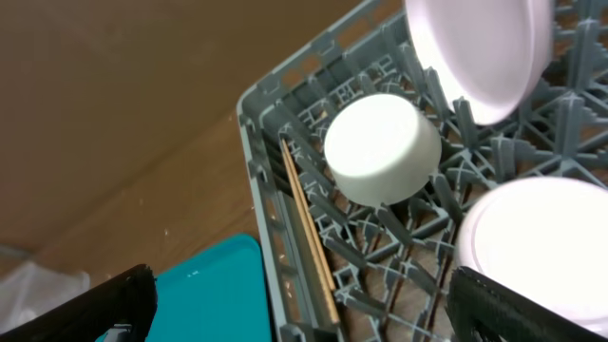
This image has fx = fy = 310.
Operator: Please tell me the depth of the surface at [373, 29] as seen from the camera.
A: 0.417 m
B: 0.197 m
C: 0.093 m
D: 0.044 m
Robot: A
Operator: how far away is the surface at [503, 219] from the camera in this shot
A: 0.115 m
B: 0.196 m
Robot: B
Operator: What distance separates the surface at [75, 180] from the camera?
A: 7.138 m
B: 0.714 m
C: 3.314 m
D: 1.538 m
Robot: B
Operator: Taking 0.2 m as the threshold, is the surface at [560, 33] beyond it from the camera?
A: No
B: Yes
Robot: B
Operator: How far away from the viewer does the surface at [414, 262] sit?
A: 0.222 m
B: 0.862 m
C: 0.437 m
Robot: A
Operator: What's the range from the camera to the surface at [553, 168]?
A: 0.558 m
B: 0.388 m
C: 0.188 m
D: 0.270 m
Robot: D
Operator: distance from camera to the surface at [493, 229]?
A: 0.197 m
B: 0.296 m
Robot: A
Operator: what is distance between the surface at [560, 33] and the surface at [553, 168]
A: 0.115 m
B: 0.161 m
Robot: B
